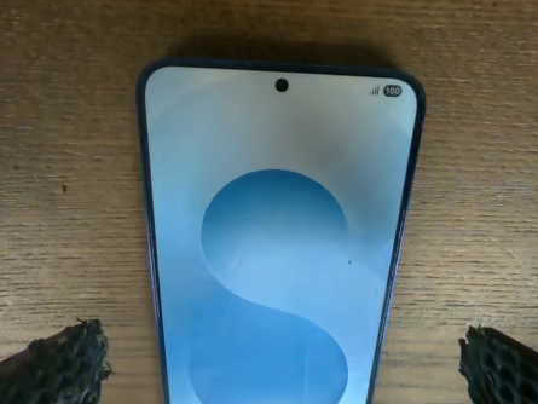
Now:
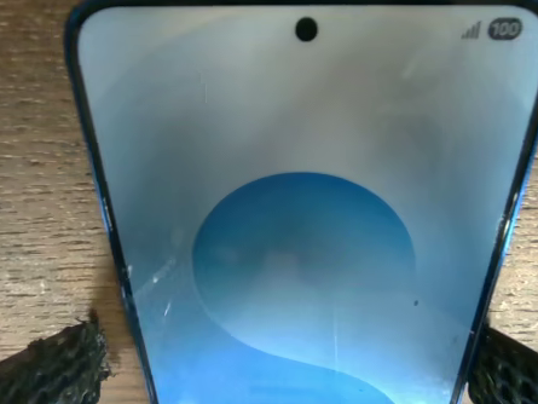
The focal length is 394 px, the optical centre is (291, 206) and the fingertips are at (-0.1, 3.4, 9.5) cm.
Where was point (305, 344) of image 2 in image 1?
[275, 294]
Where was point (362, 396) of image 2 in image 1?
[315, 336]
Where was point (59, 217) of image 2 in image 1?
[108, 198]
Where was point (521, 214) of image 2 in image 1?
[419, 206]
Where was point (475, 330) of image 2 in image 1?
[390, 283]
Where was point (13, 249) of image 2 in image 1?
[70, 221]
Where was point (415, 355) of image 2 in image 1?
[350, 303]
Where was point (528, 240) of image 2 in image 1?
[426, 224]
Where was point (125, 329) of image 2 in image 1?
[144, 286]
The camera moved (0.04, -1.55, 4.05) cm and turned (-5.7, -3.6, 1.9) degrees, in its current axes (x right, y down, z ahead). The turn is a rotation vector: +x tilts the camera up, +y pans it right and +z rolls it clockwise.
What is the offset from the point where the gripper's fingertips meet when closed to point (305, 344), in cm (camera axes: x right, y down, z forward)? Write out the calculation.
Match in image 1: (275, 294)
Lens distortion: small
Without the rotation = (275, 294) rotated by (5.7, 3.6, -1.9) degrees = (302, 254)
Disparity in y = 254 - 344 = -90 px
Pixels from centre = 254 - 206 = 48 px
Depth = (focal length × move down - pixels from centre × move ahead) / disparity = (394 × (-1.55) - 48 × 4.05) / (-90) = (-610.7 - 194.4) / (-90) = -805.1 / (-90) = 8.9 cm
Right of the camera = (x - centre x) × depth / focal length = (305 - 291) × 8.9 / 394 = 0.3 cm
Down from the camera = (y - centre y) × depth / focal length = (344 - 206) × 8.9 / 394 = 3.1 cm
From the fingertips = (right, down, depth) - fingertips = (0.3, 3.1, 8.9) - (-0.1, 3.4, 9.5) = (0.4, -0.3, -0.6) cm
Between the fingers? yes
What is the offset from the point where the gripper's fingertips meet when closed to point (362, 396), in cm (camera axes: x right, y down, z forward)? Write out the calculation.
Match in image 1: (315, 336)
Lens distortion: small
Without the rotation = (315, 336) rotated by (5.7, 3.6, -1.9) degrees = (343, 293)
Disparity in y = 293 - 396 = -103 px
Pixels from centre = 293 - 206 = 87 px
Depth = (focal length × move down - pixels from centre × move ahead) / disparity = (394 × (-1.55) - 87 × 4.05) / (-103) = (-610.7 - 352.35) / (-103) = -963.05 / (-103) = 9.3 cm
Right of the camera = (x - centre x) × depth / focal length = (362 - 291) × 9.3 / 394 = 1.7 cm
Down from the camera = (y - centre y) × depth / focal length = (396 - 206) × 9.3 / 394 = 4.5 cm
From the fingertips = (right, down, depth) - fingertips = (1.7, 4.5, 9.3) - (-0.1, 3.4, 9.5) = (1.8, 1.1, -0.2) cm
Between the fingers? yes
